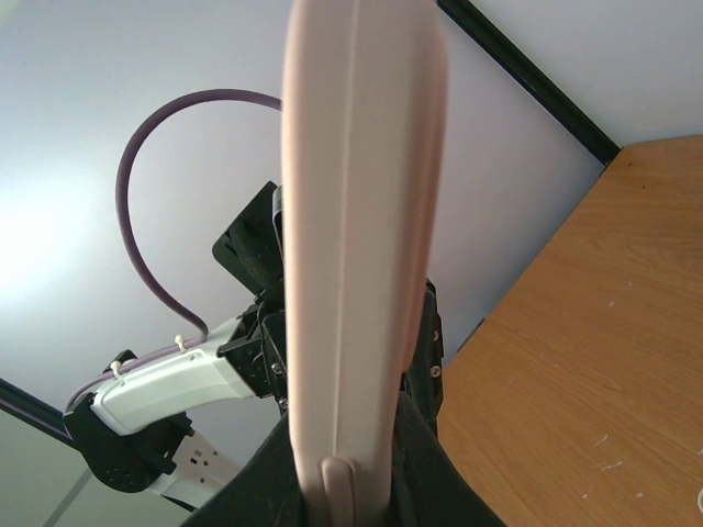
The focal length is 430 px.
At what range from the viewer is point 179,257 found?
752mm

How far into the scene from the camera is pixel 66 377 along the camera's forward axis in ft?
2.509

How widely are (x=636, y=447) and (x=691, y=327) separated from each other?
141mm

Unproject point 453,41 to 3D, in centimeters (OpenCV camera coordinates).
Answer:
(18.2, -39.4, 76.4)

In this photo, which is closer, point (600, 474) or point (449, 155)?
point (600, 474)

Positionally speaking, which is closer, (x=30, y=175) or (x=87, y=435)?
(x=87, y=435)

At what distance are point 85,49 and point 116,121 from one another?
11.6 cm

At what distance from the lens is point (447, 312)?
0.854 m

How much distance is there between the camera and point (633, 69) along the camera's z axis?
61.2cm

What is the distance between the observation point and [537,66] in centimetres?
76.4

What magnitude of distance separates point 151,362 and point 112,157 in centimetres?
44.7

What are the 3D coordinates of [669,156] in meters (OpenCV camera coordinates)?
(0.483, -0.159, 0.644)

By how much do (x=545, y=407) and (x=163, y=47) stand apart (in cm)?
78.1

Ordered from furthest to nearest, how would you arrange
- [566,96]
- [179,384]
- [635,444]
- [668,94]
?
[566,96], [668,94], [635,444], [179,384]

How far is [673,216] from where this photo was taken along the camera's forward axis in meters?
0.562

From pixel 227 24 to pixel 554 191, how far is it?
2.178ft

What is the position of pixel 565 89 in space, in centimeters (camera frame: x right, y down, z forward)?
(38.6, -31.0, 76.8)

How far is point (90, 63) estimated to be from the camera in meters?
0.680

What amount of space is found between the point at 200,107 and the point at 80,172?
0.226 m

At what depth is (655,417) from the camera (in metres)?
0.422

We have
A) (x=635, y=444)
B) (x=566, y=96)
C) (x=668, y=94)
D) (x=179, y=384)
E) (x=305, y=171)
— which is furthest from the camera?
(x=566, y=96)

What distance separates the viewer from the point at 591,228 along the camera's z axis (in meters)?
0.692

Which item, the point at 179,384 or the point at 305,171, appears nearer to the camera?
the point at 305,171
